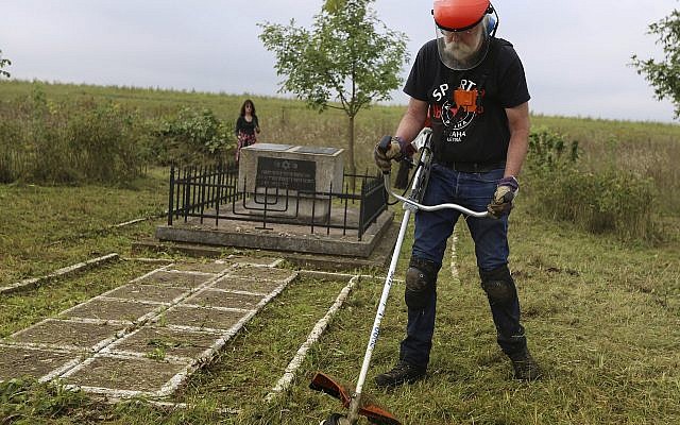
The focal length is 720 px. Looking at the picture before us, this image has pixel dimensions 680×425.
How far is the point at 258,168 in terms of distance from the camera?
8.88 metres

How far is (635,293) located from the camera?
6859 millimetres

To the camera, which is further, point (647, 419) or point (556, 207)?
point (556, 207)

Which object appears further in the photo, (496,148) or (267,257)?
(267,257)

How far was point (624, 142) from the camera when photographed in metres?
20.3

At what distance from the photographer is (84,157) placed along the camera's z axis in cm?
1266

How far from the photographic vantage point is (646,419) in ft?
12.4

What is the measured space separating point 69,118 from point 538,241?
8.93m

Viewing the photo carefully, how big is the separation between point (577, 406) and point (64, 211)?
7.72 metres

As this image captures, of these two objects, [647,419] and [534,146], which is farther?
[534,146]

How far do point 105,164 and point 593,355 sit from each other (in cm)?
1024

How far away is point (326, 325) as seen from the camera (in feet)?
16.6

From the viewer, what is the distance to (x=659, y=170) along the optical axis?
14.3 m

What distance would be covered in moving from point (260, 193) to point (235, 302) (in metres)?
3.44

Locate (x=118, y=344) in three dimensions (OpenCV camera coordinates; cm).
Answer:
(-138, 82, 446)

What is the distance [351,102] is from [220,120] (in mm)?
5625

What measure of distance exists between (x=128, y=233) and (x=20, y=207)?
1.90m

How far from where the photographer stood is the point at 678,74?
11945mm

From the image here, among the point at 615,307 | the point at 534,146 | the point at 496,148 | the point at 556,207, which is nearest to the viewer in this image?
the point at 496,148

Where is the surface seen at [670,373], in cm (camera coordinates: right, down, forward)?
(206, 100, 445)

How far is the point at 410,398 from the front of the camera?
3.84 meters

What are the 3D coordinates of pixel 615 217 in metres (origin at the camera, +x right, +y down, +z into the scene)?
(4.10, 0.07, 10.64)

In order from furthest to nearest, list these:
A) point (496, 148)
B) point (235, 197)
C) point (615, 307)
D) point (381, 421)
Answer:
point (235, 197), point (615, 307), point (496, 148), point (381, 421)
